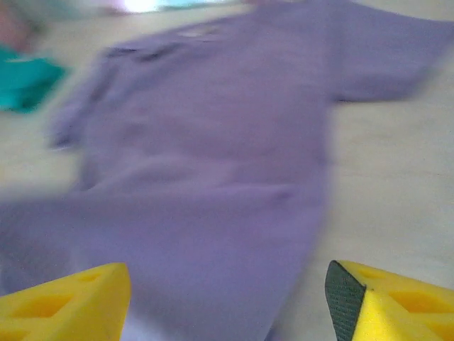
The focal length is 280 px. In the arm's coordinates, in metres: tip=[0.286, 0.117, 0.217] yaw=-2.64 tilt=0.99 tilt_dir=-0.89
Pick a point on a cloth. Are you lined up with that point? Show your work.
Cloth: pixel (199, 122)
Going straight down, the gripper lands at: (283, 308)
Gap right in the image ≈ -0.097 m
Gap up in the image ≈ 0.248 m
Image right, in the arm's axes = (cos(yaw), sin(yaw)) = (cos(-2.64), sin(-2.64)) = (-0.877, -0.481)
Image up, in the arm's axes = (-sin(yaw), cos(yaw)) = (0.481, -0.877)
Move = gap right * image right + gap up * image up = -0.097 * (-0.877, -0.481) + 0.248 * (0.481, -0.877) = (0.204, -0.171) m
Goal = tip + move = (0.286, 0.117) + (0.204, -0.171) = (0.490, -0.054) m
Distance to move = sqrt(0.204^2 + (-0.171)^2) = 0.266 m
Lined up (within 0.02 m)? 0.266 >= 0.02, so no
